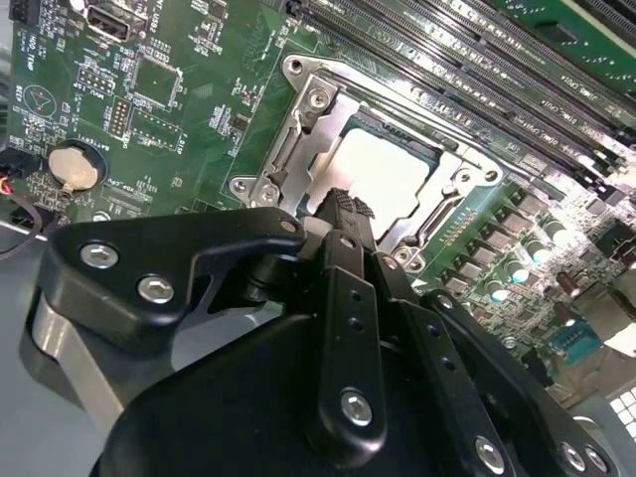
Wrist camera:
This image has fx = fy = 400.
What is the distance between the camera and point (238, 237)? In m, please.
0.095 metres, roughly.
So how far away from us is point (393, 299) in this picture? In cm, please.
Depth: 10.5 centimetres.
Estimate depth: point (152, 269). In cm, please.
7.3 centimetres, roughly.
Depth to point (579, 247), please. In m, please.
It's about 0.191 metres away.
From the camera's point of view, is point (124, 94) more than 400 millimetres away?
No.
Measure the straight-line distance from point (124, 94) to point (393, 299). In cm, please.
Close to 13.0 centimetres.
